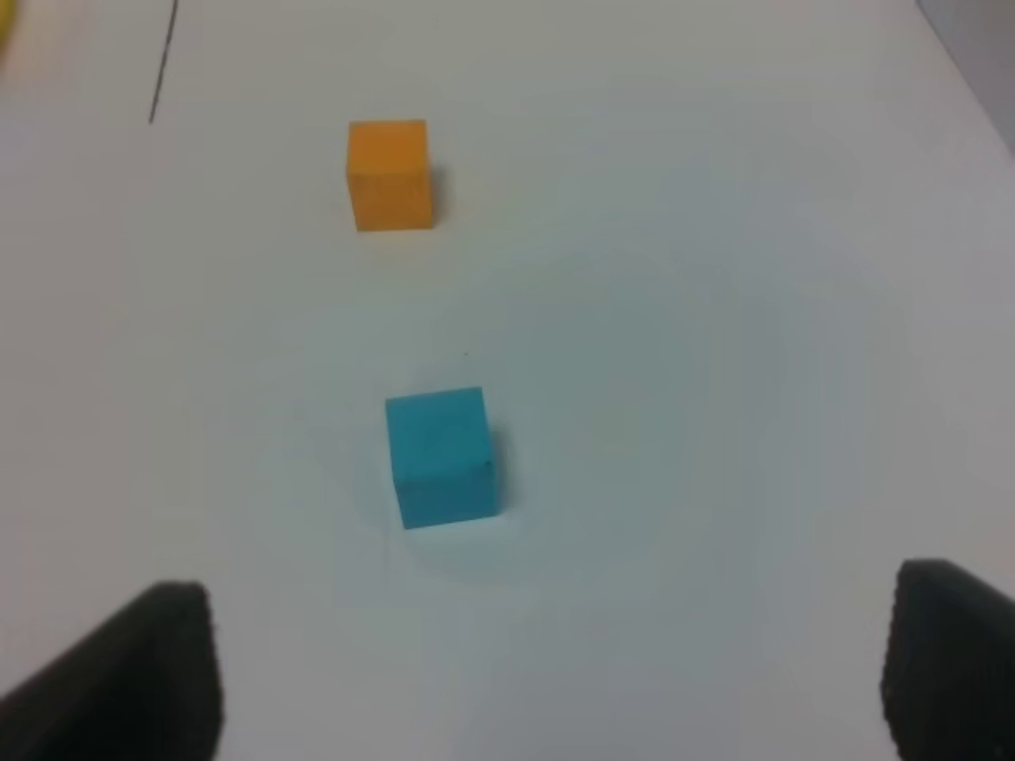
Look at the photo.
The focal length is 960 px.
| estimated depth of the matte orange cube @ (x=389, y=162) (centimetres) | 48 |
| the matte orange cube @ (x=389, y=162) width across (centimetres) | 4 |
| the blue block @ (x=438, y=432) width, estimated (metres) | 0.04 |
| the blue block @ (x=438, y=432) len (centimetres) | 5 |
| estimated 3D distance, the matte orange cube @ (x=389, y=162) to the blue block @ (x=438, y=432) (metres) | 0.17 |
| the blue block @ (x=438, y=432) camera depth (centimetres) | 37 |
